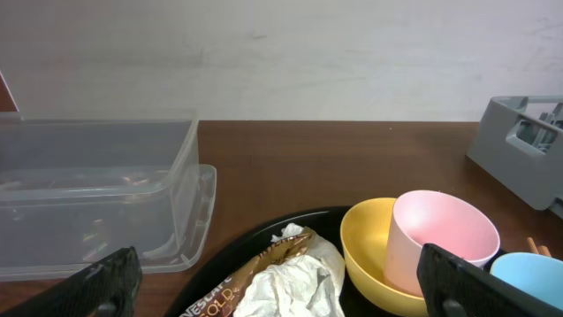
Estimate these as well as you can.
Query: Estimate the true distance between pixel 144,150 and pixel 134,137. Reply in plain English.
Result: The real-world distance between pixel 144,150 and pixel 134,137 is approximately 0.9 inches.
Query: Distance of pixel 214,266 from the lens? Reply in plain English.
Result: Judging by eye, pixel 214,266 is 10.7 inches from the camera.
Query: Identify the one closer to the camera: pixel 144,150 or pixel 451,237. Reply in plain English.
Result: Depth-wise, of pixel 144,150 and pixel 451,237, the nearer is pixel 451,237.
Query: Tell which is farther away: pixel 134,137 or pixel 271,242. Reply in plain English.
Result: Ranking pixel 134,137 and pixel 271,242 by depth, the farther comes out as pixel 134,137.
